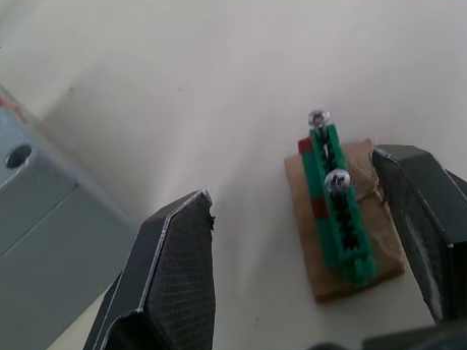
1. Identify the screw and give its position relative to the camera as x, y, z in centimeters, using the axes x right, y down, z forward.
(2.0, 0.3, 10.4)
